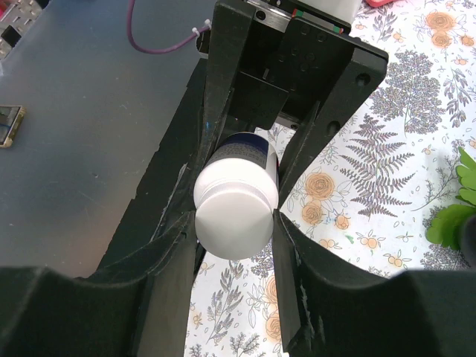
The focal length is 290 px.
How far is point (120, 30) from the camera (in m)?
0.552
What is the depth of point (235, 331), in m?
0.347
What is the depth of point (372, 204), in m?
0.384
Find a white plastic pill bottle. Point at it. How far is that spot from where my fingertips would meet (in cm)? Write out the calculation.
Where the fingertips would meet: at (235, 219), depth ≈ 14.9 cm
White plastic pill bottle: at (235, 190), depth ≈ 13.6 cm
Ahead = object depth - fingertip depth = 13.6 - 14.9 = -1.3 cm
Right of the fingertips ≈ 0.0 cm
Down from the fingertips ≈ -1.5 cm
Distance = √(ahead² + right² + down²) = √((-1.3)² + 0.0² + (-1.5)²) = 2.0 cm
